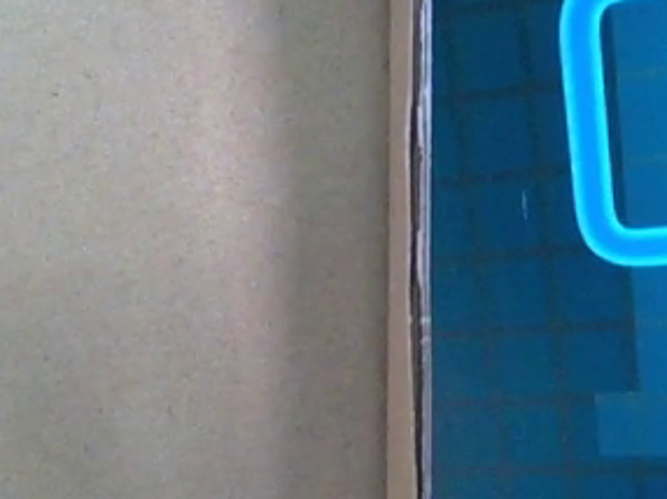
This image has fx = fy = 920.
Prompt: Point (472, 262) closer than 270 millimeters to the lens?
Response: No

Prompt: Point (574, 138) closer than 900 millimeters to the lens?
Response: Yes

Prompt: Point (535, 469) closer than 860 millimeters to the lens?
Response: Yes

Prompt: Point (462, 493) closer than 1000 millimeters to the lens?
Response: Yes

Prompt: Point (511, 446) closer than 1100 millimeters to the lens?
Response: Yes

Prompt: Point (591, 173) closer than 280 millimeters to the lens?
Response: No

Prompt: Point (600, 75) is how far from the camera?
Response: 408 millimeters

